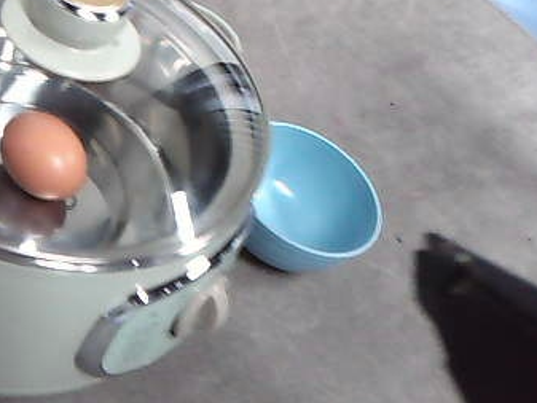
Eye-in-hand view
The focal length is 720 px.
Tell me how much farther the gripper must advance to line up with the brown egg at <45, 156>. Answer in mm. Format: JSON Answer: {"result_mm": 260}
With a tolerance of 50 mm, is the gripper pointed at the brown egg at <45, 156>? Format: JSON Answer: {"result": false}
